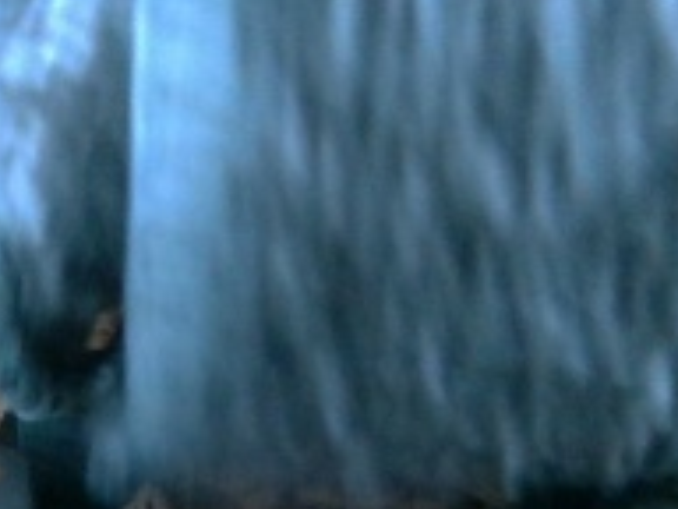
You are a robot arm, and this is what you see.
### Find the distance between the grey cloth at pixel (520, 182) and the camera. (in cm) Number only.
6.2

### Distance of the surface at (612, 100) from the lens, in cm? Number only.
6.1

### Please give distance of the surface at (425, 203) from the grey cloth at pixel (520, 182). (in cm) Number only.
0.7

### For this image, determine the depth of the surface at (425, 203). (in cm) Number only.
6.2

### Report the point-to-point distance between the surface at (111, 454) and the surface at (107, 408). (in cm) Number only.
0.5

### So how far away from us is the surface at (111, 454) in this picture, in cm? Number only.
7.6

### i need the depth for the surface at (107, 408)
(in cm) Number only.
7.6

